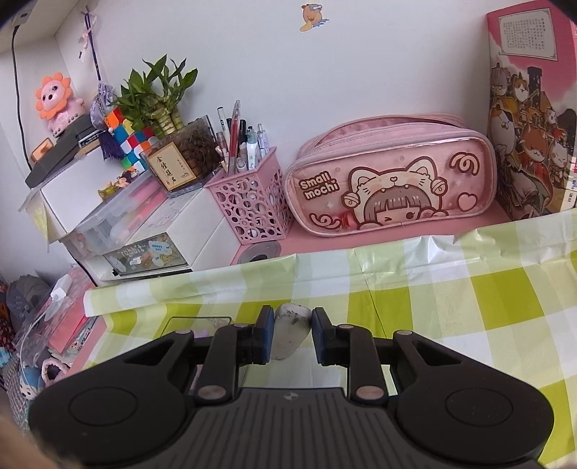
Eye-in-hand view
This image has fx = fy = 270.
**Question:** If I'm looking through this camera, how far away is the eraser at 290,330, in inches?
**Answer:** 5.6 in

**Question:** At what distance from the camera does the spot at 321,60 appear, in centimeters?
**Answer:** 24.2 cm

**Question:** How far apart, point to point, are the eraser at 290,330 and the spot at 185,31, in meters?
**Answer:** 0.351 m

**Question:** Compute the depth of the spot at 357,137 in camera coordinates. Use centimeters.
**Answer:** 22.4 cm

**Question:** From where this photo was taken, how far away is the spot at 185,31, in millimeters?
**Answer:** 230 mm

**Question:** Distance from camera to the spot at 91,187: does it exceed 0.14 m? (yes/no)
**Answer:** Yes

